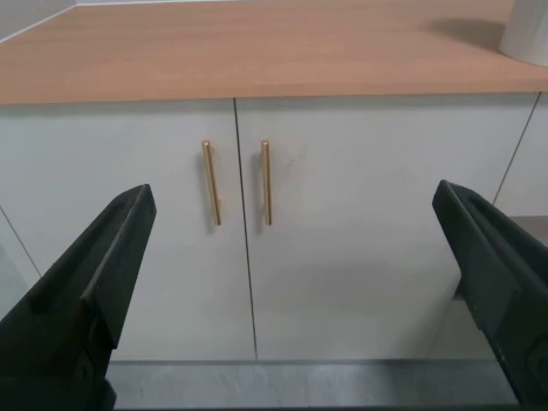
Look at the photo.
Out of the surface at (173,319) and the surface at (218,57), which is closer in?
the surface at (218,57)
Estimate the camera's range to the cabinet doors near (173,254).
~67.5 cm
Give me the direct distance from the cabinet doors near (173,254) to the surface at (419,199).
~42.9 cm
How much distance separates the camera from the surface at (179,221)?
~62.6 cm
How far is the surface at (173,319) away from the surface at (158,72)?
~51.9 cm
